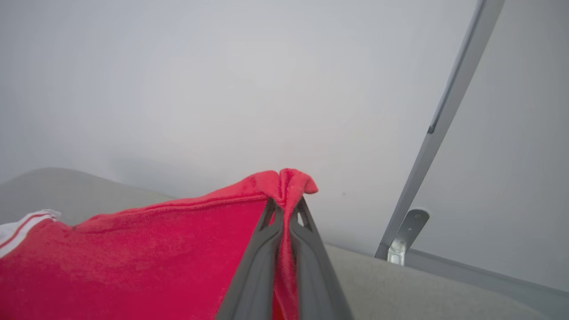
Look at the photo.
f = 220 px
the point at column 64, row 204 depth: 18.0 in
